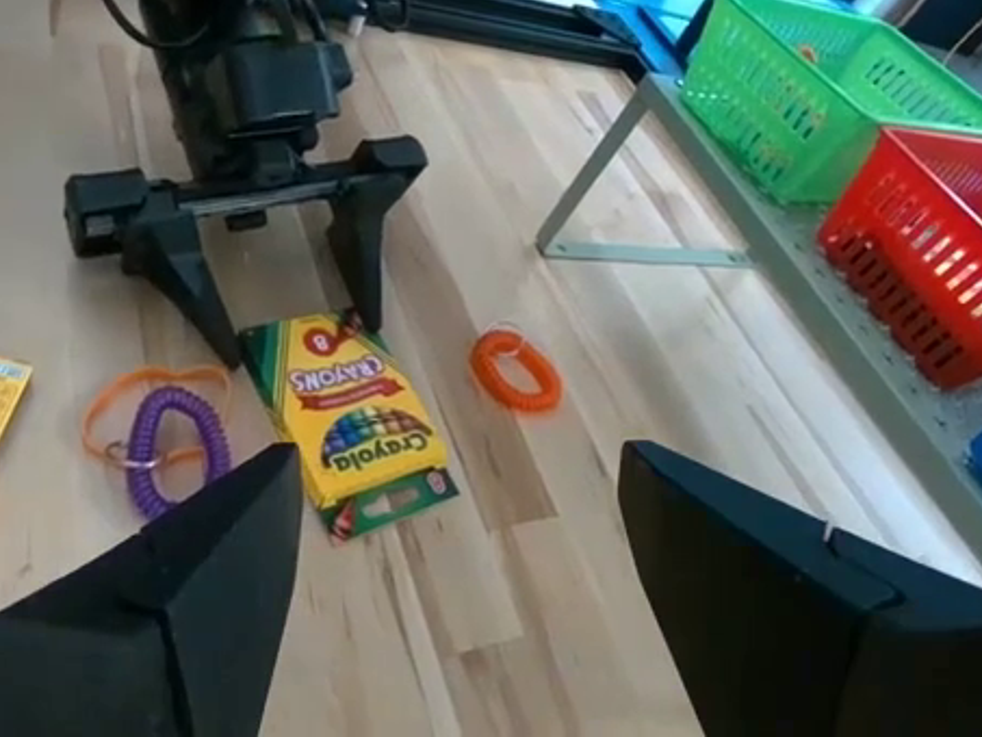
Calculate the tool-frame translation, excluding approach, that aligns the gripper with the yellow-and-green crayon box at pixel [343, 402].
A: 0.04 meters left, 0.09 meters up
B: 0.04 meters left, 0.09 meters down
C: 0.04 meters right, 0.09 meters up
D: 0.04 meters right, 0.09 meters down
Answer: B: 0.04 meters left, 0.09 meters down
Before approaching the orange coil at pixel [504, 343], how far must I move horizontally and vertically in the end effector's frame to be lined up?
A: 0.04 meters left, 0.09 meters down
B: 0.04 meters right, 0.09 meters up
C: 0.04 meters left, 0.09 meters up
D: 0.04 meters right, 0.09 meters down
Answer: D: 0.04 meters right, 0.09 meters down
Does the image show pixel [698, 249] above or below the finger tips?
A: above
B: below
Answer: A: above
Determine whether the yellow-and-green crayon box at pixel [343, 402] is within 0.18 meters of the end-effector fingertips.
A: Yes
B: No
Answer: B: No
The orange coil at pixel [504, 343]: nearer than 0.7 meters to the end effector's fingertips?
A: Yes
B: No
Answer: A: Yes
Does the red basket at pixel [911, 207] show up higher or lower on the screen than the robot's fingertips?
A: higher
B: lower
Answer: A: higher
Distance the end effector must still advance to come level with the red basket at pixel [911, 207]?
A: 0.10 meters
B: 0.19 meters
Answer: B: 0.19 meters
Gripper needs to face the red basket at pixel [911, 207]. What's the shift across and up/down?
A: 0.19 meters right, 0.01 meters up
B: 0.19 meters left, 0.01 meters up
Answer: A: 0.19 meters right, 0.01 meters up
